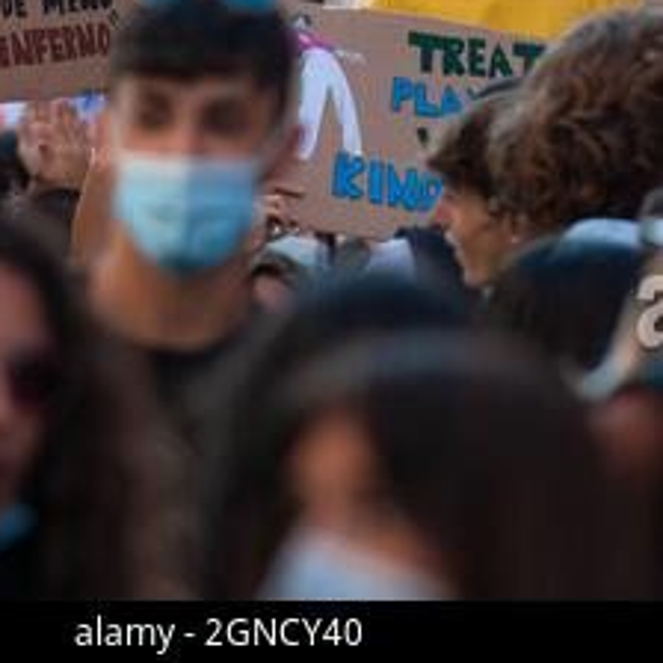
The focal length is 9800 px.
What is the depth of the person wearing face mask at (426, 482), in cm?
669.7
